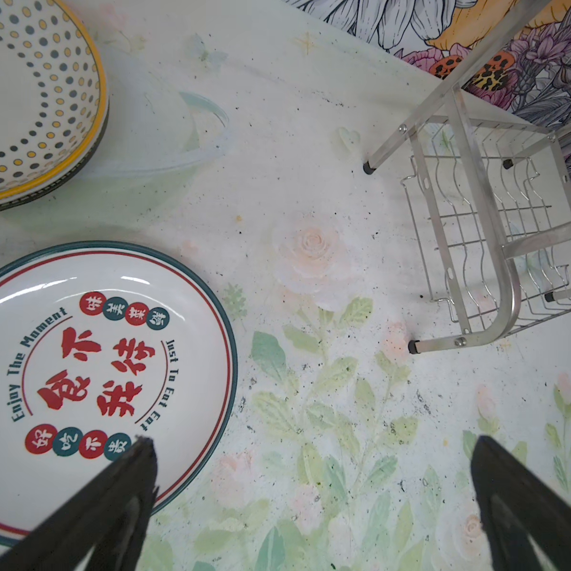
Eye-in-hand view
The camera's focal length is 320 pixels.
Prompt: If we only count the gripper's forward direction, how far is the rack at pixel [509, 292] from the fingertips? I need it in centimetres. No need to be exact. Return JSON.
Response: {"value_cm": 18}

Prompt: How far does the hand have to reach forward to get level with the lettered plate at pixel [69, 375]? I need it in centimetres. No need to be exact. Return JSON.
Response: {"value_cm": 13}

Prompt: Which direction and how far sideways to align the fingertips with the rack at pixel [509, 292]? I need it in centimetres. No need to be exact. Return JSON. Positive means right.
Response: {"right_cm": 17}

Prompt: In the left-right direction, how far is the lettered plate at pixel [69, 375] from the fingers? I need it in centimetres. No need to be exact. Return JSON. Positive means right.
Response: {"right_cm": -19}

